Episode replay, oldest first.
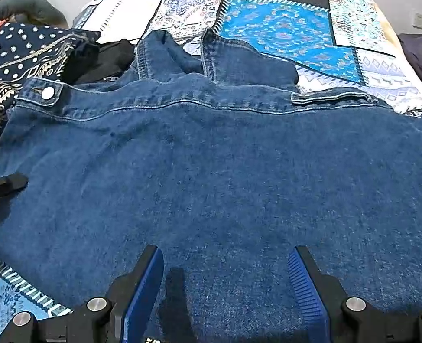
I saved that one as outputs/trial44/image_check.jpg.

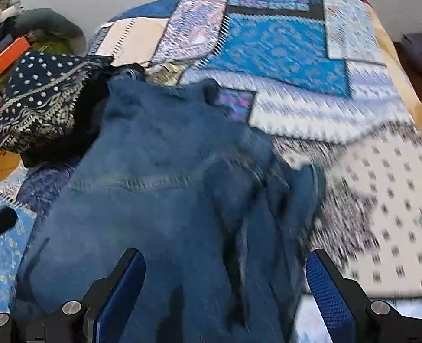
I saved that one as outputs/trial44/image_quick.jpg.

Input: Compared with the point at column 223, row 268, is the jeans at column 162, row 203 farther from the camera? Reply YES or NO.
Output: YES
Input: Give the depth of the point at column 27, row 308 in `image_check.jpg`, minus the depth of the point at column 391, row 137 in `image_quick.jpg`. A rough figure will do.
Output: -8 cm
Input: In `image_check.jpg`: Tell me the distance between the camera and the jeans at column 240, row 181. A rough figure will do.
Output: Approx. 17 cm
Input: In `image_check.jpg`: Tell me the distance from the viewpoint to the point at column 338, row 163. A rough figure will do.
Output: Approx. 16 cm
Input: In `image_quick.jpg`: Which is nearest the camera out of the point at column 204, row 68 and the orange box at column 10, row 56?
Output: The point at column 204, row 68
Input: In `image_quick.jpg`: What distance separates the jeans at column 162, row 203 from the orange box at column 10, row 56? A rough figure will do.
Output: Approx. 160 cm
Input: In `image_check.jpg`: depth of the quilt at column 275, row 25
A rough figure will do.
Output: Approx. 45 cm
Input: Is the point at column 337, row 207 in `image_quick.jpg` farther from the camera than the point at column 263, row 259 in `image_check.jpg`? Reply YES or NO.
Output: YES
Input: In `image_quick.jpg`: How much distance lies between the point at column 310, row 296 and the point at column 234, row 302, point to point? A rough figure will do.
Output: Approx. 5 cm
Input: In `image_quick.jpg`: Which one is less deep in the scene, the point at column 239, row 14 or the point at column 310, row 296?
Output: The point at column 310, row 296
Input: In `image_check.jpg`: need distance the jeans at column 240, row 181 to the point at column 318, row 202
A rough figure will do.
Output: Approx. 5 cm
